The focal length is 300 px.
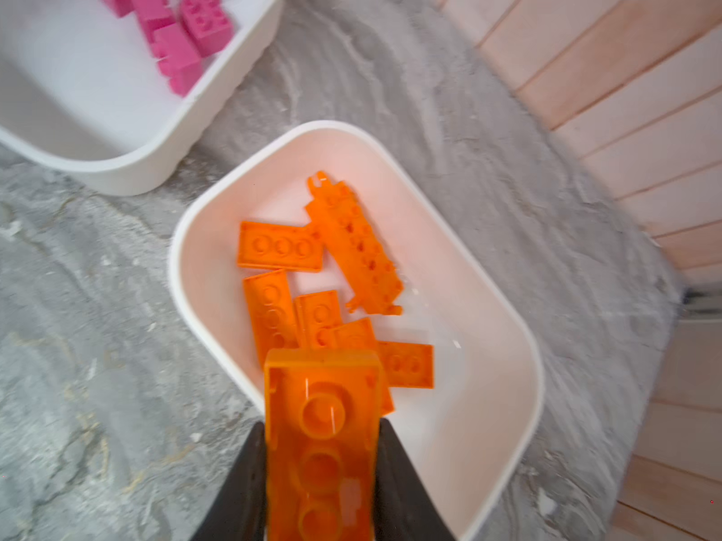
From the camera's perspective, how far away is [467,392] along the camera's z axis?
0.885 ft

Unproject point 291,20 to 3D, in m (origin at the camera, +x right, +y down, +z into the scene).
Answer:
(-0.067, -0.223, 0.276)

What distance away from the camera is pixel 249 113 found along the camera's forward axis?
0.24 metres

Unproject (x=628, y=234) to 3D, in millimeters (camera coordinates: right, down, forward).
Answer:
(310, -41, 412)

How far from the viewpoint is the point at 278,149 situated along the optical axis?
0.18 m

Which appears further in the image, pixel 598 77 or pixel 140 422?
pixel 598 77

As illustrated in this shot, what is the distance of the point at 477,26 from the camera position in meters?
0.39

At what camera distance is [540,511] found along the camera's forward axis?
11.71 inches

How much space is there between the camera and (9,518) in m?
0.15

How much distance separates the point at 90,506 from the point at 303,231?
0.21 m

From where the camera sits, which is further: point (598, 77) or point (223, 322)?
point (598, 77)

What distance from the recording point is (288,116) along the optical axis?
0.26 meters

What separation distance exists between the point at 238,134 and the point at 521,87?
359mm

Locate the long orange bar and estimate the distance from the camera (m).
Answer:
(354, 248), 0.228 m

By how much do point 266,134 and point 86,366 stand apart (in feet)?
0.69

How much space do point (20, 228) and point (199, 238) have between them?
0.13m

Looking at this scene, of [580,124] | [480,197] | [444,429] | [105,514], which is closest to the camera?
[105,514]

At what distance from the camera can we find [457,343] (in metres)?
0.28

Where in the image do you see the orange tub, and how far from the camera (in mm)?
(487, 374), 262 mm
